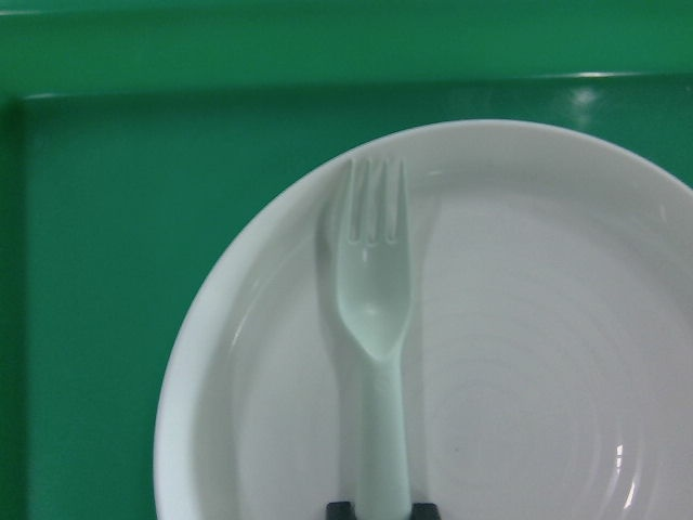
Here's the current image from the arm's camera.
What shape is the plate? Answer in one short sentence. The plate is round.
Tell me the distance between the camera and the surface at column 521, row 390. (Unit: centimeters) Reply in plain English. I'd estimate 15.5 cm.
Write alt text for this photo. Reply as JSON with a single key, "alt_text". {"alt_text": "A pale green plastic fork lying on a round white plate in a green tray."}
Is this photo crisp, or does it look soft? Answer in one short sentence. The photo looks somewhat soft and slightly blurry.
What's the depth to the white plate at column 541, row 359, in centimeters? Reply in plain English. The camera is 15.6 cm from the white plate at column 541, row 359.
